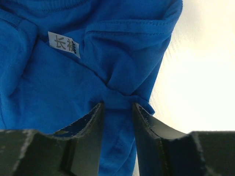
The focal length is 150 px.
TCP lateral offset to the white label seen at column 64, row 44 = 2.3 in left
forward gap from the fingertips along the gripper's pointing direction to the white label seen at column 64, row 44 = 2.2 in
